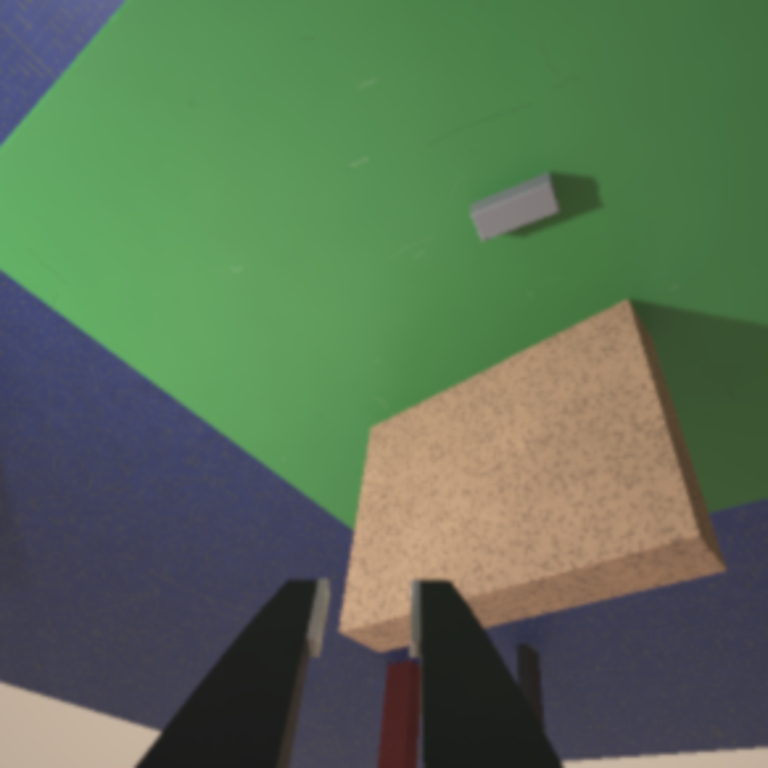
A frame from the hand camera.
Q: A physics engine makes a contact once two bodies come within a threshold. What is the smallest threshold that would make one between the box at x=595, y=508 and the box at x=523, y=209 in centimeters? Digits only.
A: 9
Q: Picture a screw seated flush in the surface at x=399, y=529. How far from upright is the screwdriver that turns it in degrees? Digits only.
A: 90
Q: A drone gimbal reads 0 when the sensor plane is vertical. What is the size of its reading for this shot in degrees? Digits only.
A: 45
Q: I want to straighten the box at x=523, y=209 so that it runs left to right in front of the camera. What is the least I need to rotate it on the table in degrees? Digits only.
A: 28
